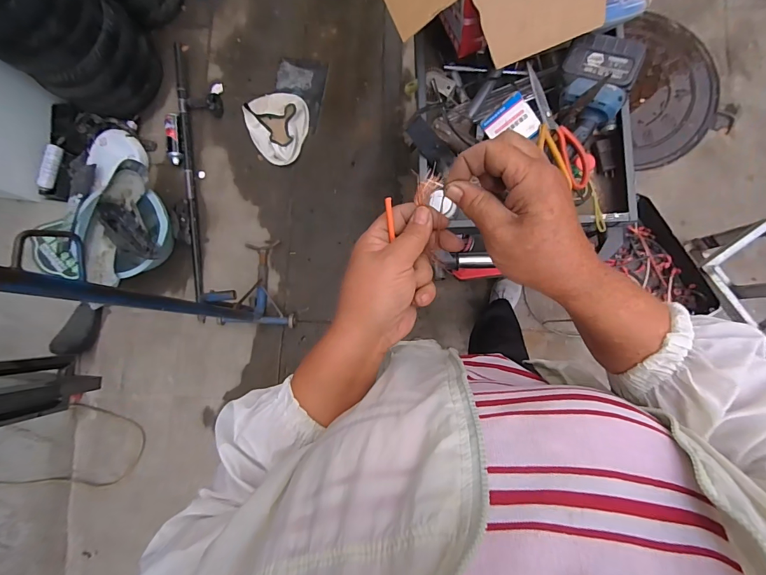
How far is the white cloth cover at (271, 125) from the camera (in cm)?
144.5
